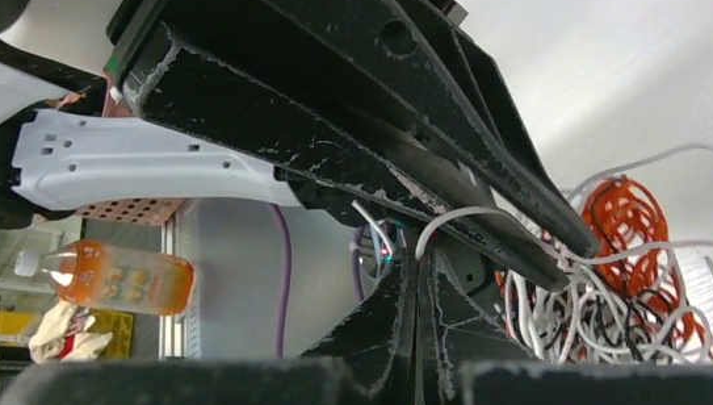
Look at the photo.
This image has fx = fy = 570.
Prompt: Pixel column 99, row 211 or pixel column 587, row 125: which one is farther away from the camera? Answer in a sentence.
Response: Pixel column 99, row 211 is the more distant one.

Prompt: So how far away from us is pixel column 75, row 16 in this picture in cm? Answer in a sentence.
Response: Pixel column 75, row 16 sits about 13.5 centimetres away.

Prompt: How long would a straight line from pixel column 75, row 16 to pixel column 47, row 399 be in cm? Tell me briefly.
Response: Somewhere around 12.1 centimetres.

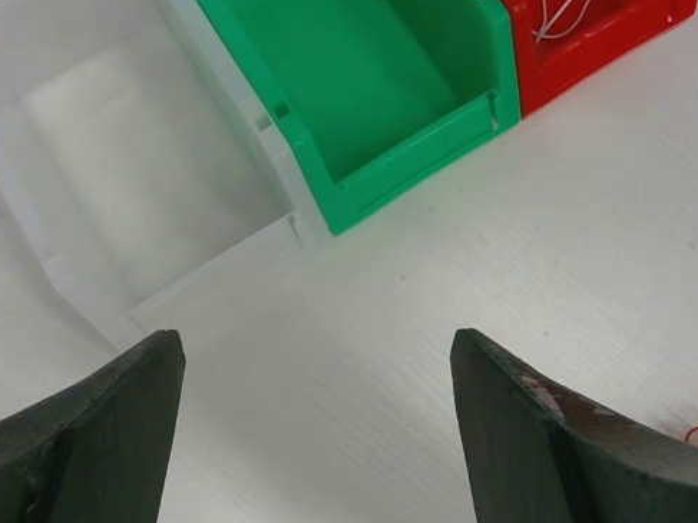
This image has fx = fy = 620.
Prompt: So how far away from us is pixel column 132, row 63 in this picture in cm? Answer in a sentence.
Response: Pixel column 132, row 63 sits about 35.8 centimetres away.

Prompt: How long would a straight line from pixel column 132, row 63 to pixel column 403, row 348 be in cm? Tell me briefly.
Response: Somewhere around 22.9 centimetres.

